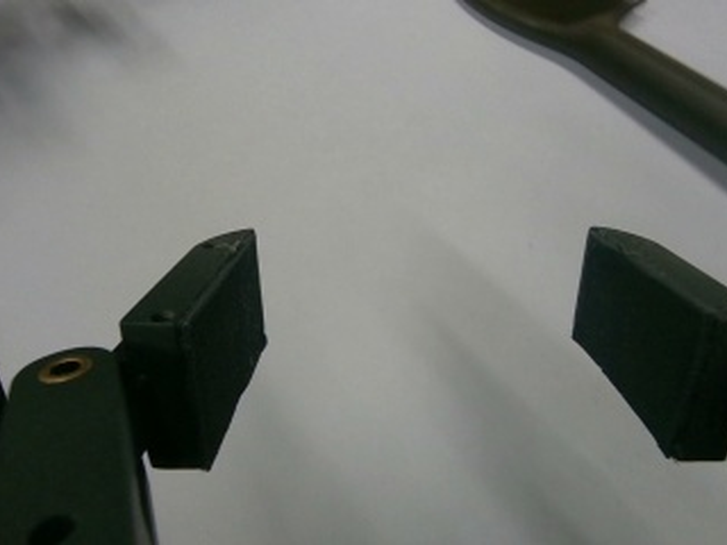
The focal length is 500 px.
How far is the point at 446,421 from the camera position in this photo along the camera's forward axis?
15.4 centimetres

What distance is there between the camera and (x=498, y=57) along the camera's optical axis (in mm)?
227

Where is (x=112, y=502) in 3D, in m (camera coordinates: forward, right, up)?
(0.051, -0.025, -0.023)

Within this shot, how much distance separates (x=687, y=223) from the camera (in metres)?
0.166

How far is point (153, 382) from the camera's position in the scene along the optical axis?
2.87 inches

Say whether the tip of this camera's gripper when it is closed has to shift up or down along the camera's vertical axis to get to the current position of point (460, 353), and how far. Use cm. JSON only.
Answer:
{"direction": "down", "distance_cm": 2.1}

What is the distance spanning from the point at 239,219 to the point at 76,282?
79 millimetres

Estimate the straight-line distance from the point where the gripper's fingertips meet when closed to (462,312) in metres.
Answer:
0.063

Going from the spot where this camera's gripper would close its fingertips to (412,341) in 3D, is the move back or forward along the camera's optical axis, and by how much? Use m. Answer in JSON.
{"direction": "forward", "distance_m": 0.058}

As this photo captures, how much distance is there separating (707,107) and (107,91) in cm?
29.9

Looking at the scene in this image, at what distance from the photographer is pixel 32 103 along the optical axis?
0.305m

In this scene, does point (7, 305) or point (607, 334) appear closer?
point (607, 334)

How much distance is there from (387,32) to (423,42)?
2.2 cm

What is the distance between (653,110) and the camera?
0.614 feet

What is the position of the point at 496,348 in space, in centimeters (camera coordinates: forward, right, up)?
(16.1, 4.4, -2.5)

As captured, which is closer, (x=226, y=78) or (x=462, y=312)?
(x=462, y=312)

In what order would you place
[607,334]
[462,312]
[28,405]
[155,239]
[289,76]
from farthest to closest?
[289,76]
[155,239]
[462,312]
[607,334]
[28,405]

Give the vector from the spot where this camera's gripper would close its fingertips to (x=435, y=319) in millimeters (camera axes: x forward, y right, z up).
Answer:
(60, 11, -10)

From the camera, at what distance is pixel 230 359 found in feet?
0.284

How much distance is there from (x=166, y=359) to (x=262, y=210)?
0.151m

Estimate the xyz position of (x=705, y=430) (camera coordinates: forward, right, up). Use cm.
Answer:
(7.4, 5.3, -2.5)

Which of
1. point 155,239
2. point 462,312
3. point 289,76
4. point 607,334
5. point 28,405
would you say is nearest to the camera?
point 28,405

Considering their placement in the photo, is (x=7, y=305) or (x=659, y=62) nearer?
(x=659, y=62)

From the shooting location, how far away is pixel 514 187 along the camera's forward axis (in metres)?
0.191

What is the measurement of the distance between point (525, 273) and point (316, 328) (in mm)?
78

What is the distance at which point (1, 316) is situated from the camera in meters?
0.227
